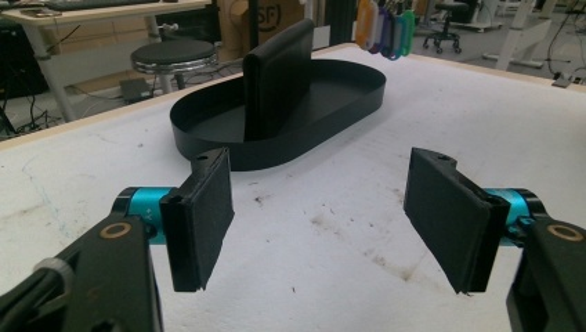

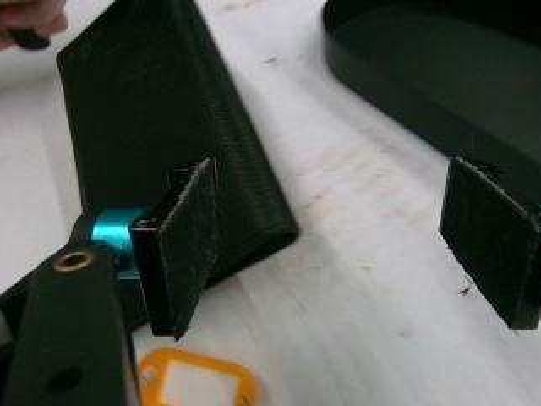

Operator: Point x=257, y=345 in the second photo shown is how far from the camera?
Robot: Point x=257, y=345 in the second photo shown sits about 149 mm away.
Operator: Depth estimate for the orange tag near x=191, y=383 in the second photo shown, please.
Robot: 139 mm.
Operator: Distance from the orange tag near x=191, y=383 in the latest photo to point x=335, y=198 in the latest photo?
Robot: I'd say 107 mm.
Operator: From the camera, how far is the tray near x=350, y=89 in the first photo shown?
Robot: 444 mm.
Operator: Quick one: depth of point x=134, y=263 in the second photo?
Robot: It's 82 mm away.
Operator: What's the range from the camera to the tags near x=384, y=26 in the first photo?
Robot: The tags near x=384, y=26 in the first photo sits about 334 mm away.
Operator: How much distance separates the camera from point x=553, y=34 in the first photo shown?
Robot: Roughly 2772 mm from the viewpoint.
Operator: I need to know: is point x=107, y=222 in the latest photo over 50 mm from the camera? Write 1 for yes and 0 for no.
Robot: 1
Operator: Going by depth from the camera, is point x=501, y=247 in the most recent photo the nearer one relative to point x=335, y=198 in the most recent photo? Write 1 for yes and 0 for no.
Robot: 1
